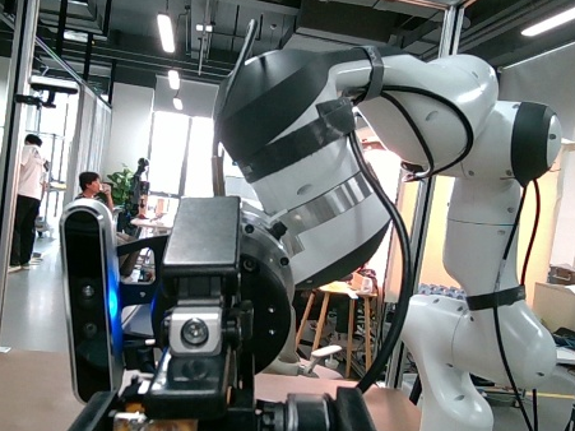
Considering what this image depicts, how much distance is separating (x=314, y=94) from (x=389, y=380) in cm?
130.7

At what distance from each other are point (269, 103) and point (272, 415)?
259 mm

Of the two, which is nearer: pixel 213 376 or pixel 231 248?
pixel 213 376

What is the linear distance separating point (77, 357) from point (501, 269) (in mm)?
642

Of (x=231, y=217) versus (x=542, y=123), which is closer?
(x=231, y=217)

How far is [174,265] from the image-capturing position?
0.174 metres

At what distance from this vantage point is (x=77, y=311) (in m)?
0.204

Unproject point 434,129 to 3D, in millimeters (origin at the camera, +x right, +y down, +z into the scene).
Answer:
(159, -94, 550)

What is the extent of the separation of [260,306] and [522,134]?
19.35 inches

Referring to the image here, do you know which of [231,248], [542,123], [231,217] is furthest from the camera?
[542,123]

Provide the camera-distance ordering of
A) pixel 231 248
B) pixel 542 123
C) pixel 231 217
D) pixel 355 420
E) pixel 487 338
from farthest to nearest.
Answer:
1. pixel 487 338
2. pixel 542 123
3. pixel 231 217
4. pixel 231 248
5. pixel 355 420

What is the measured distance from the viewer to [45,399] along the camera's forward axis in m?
1.072

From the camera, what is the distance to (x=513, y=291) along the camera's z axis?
2.376 ft

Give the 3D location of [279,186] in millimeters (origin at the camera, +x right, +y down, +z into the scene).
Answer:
(-6, -21, 366)

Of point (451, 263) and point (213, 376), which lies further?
point (451, 263)

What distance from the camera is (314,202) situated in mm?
363

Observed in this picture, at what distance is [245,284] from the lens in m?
0.247

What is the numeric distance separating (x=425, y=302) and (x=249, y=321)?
0.733 meters

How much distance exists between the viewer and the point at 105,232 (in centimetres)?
19.2

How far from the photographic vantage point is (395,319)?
1.214 feet

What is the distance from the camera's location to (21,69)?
3.985ft

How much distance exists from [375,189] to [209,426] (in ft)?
0.865

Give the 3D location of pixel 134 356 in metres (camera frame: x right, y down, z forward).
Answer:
(-0.066, 0.060, 0.207)
